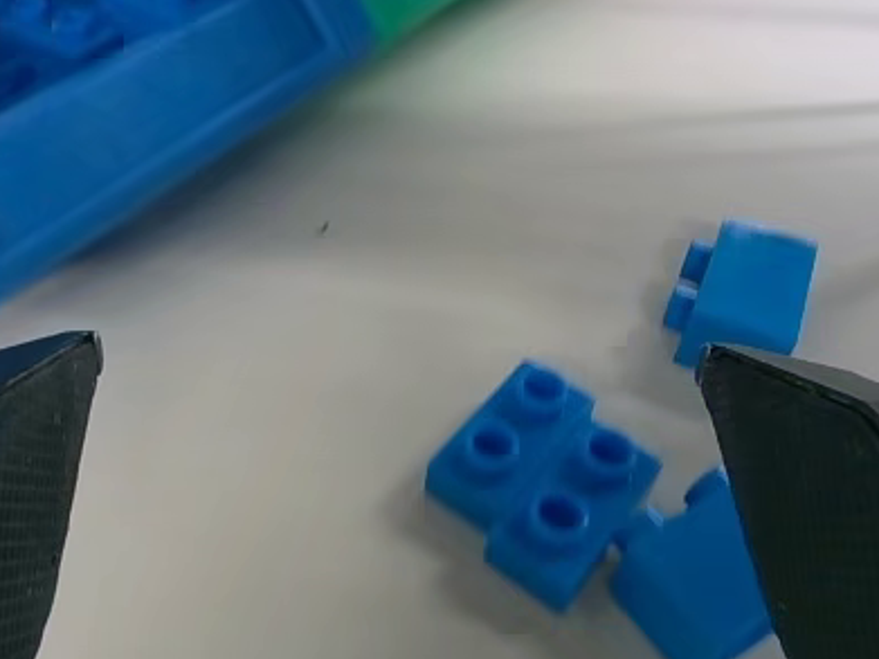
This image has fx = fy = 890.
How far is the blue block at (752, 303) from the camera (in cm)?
17.2
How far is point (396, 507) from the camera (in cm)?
15.7
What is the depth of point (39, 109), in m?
0.172
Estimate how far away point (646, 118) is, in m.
0.239
